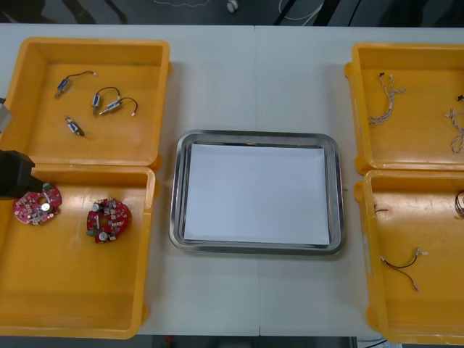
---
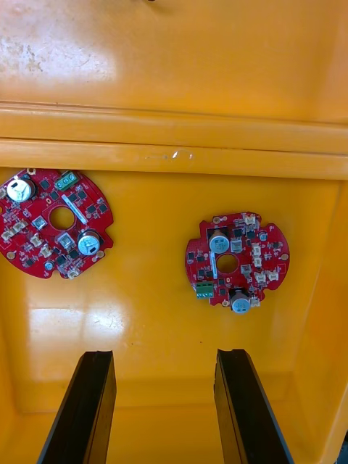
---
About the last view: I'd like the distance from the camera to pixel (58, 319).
About 10.5 in from the camera.
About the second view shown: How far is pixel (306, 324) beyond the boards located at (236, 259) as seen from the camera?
It's 1.5 in deeper.
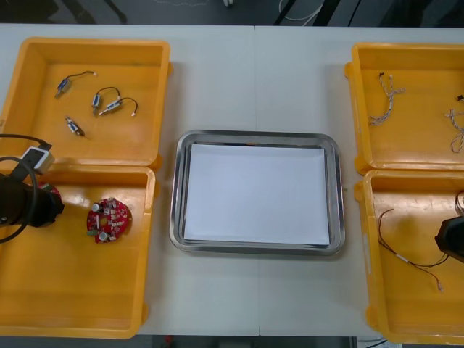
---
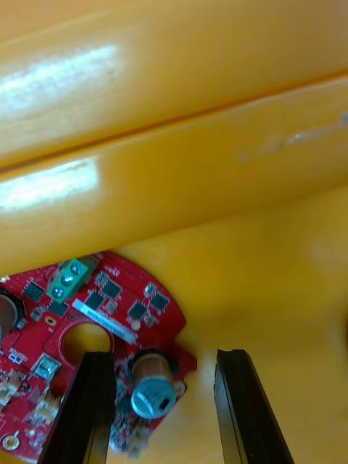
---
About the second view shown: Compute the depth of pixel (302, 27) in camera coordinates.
Maybe 8.0 in.
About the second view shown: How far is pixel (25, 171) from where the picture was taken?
8.4 in from the camera.
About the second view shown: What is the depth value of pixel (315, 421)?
It's 11.1 in away.
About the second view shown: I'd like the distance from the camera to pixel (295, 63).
Around 8.3 in.
